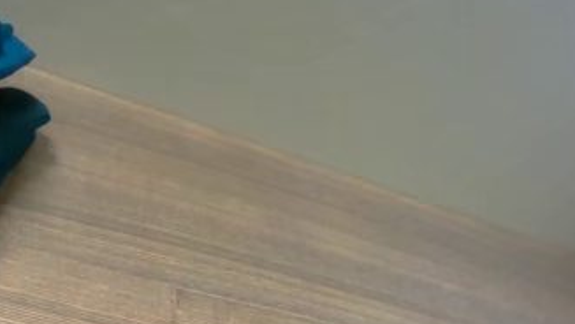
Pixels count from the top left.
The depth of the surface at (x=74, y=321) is 311 mm.
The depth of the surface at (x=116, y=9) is 556 mm.
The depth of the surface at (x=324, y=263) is 499 mm.
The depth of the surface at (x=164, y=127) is 581 mm.
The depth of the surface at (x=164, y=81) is 602 mm.
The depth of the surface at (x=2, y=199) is 370 mm.
